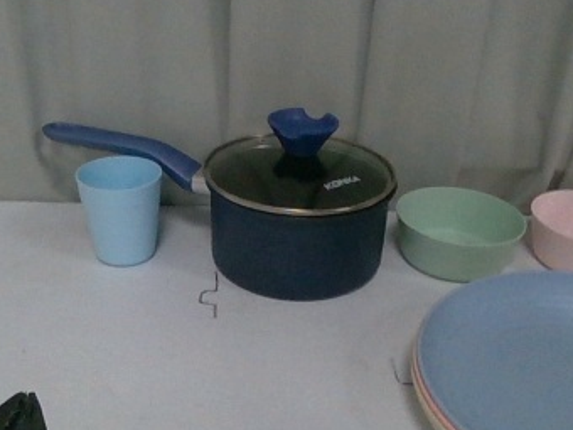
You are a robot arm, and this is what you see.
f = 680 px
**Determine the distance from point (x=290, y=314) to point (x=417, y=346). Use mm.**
123 millimeters

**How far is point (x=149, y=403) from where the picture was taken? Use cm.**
45.0 centimeters

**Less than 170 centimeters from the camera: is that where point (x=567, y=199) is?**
yes

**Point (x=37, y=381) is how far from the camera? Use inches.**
18.3 inches

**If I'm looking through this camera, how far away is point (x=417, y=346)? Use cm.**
46.9 centimeters

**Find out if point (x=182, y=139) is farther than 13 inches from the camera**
yes

